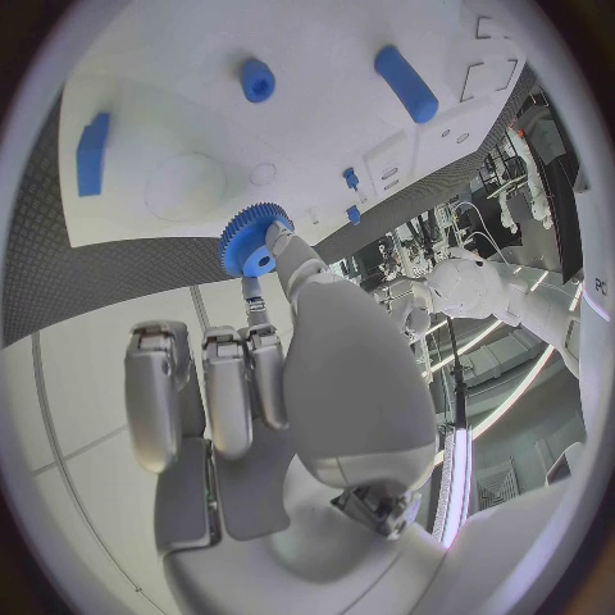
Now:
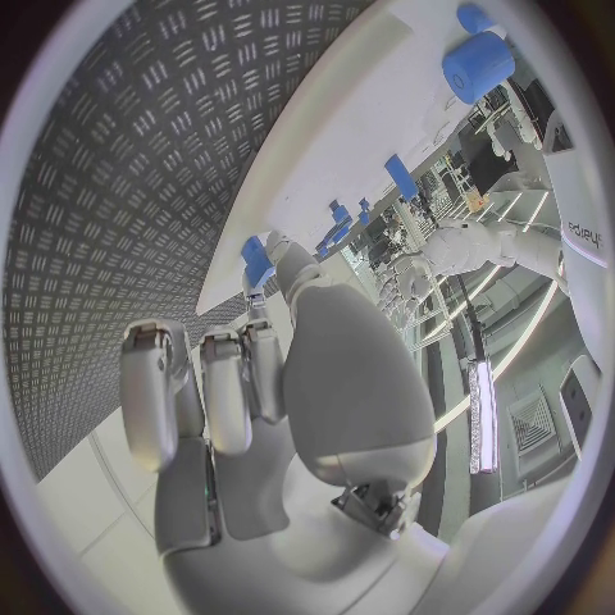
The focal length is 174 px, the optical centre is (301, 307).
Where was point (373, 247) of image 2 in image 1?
[366, 279]
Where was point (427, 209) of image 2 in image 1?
[429, 249]
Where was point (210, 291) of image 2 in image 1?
[84, 203]
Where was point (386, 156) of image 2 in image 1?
[379, 37]
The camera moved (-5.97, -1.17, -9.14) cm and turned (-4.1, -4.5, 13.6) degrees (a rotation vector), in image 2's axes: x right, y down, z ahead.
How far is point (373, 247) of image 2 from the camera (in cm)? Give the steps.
Match in image 1: (366, 279)
Lens distortion: too large to triangulate
Depth ~ 191.7 cm
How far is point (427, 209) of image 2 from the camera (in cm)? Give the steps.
Match in image 1: (429, 249)
Lens distortion: too large to triangulate
Depth ~ 68.1 cm
